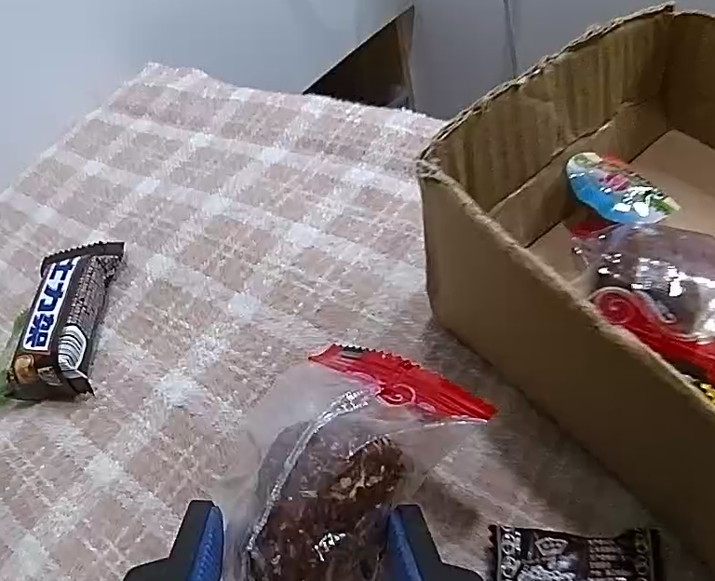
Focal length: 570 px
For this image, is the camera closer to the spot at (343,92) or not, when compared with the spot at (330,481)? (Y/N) N
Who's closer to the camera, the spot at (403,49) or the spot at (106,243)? the spot at (106,243)
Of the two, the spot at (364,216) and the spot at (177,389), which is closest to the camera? the spot at (177,389)
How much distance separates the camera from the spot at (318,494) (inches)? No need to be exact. 4 inches
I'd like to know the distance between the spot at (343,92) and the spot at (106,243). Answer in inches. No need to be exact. 23 inches
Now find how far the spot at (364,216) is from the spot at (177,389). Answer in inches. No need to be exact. 4 inches
